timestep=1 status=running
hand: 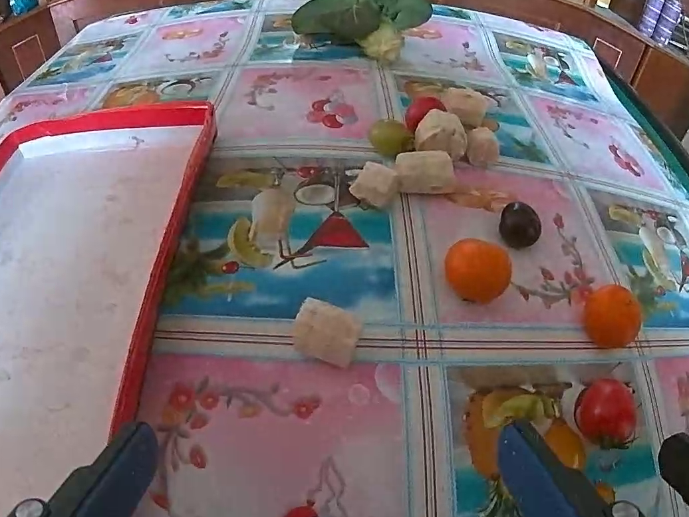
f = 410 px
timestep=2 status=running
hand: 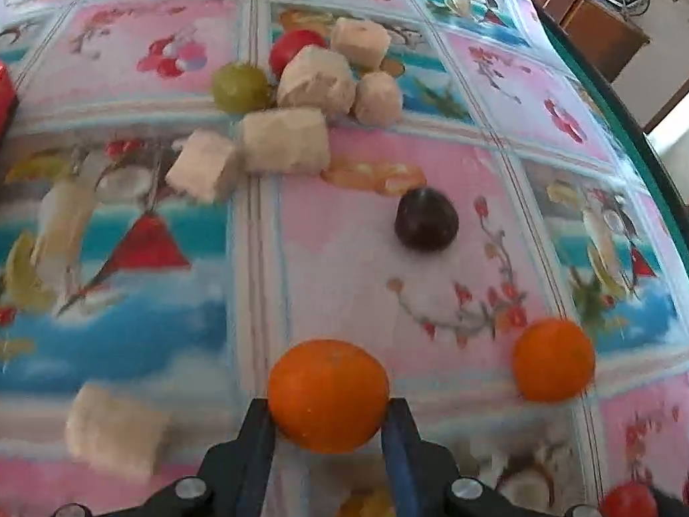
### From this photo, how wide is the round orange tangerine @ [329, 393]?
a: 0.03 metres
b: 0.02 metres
a

